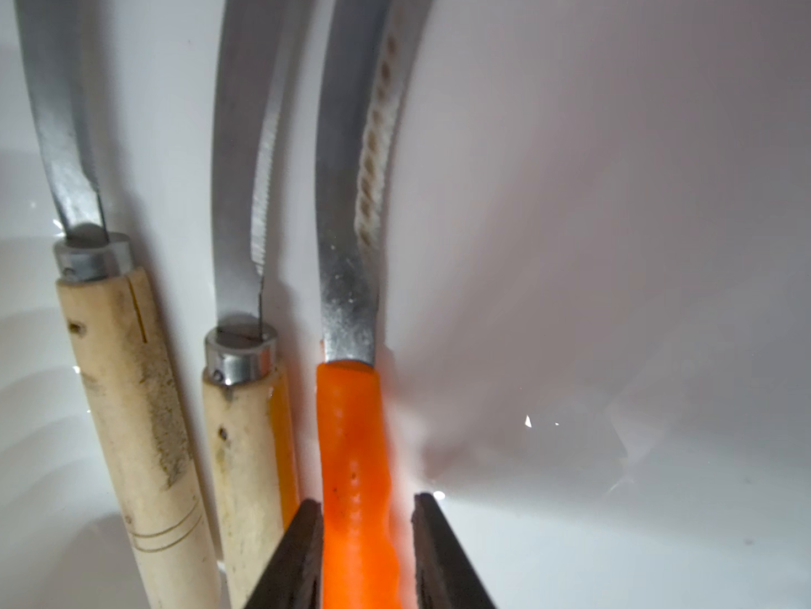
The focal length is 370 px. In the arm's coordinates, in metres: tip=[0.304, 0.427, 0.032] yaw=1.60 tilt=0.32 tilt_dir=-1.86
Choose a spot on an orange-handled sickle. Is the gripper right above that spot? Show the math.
Orange-handled sickle: at (351, 437)
Spot straight below the gripper: (371, 521)
Offset right in the image ≈ -0.005 m
Offset up in the image ≈ 0.023 m
Image right, in the arm's axes = (cos(yaw), sin(yaw)) = (cos(1.60), sin(1.60)) = (-0.029, 1.000)
Image up, in the arm's axes = (-sin(yaw), cos(yaw)) = (-1.000, -0.029)
Move = offset right * image right + offset up * image up = -0.005 * (-0.029, 1.000) + 0.023 * (-1.000, -0.029) = (-0.023, -0.006) m
Goal = tip + move = (0.304, 0.427) + (-0.023, -0.006) = (0.281, 0.421) m
Length of the move = sqrt((-0.023)^2 + (-0.006)^2) = 0.024 m
Lined up (within 0.02 m)? 0.024 >= 0.02, so no
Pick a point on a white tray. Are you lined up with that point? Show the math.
White tray: at (655, 277)
Spot straight below the gripper: (371, 521)
Offset right in the image ≈ 0.051 m
Offset up in the image ≈ 0.063 m
Image right, in the arm's axes = (cos(yaw), sin(yaw)) = (cos(1.60), sin(1.60)) = (-0.029, 1.000)
Image up, in the arm's axes = (-sin(yaw), cos(yaw)) = (-1.000, -0.029)
Move = offset right * image right + offset up * image up = 0.051 * (-0.029, 1.000) + 0.063 * (-1.000, -0.029) = (-0.064, 0.049) m
Goal = tip + move = (0.304, 0.427) + (-0.064, 0.049) = (0.240, 0.476) m
Length of the move = sqrt((-0.064)^2 + 0.049^2) = 0.081 m
Lined up (within 0.02 m)? 0.081 >= 0.02, so no
